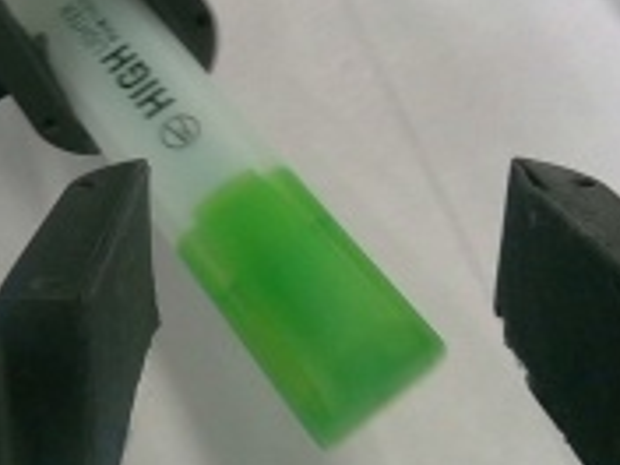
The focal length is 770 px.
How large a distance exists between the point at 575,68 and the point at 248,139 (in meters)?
0.11

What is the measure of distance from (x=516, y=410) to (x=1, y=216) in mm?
125

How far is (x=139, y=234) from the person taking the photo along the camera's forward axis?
9.4cm

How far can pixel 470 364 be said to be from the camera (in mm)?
172

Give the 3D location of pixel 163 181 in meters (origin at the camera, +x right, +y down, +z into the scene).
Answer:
(-0.026, -0.009, 0.133)

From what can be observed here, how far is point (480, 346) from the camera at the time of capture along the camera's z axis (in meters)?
0.17

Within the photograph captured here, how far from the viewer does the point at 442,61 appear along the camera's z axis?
202 mm

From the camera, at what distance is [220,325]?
17.2 cm

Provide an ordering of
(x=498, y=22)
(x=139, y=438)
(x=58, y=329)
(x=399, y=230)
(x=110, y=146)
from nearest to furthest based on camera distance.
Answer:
(x=58, y=329) < (x=110, y=146) < (x=139, y=438) < (x=399, y=230) < (x=498, y=22)

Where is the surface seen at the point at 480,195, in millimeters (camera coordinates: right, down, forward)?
(41, -9, 188)

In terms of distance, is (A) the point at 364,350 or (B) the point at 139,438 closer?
(A) the point at 364,350

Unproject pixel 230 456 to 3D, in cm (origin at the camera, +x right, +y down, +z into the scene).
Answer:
(-1.7, 4.6, 16.2)

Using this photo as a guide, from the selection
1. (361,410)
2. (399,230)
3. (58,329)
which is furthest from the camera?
(399,230)

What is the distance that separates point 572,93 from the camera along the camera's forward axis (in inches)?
7.87

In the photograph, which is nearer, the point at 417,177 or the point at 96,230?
the point at 96,230

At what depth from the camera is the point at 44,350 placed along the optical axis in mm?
71

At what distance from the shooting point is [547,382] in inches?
3.75

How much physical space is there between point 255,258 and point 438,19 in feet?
0.37

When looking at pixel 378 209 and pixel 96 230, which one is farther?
pixel 378 209

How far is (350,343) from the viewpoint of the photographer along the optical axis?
116 millimetres

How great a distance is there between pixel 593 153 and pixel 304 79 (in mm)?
74

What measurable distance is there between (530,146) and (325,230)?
0.291 feet

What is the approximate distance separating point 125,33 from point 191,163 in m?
0.03
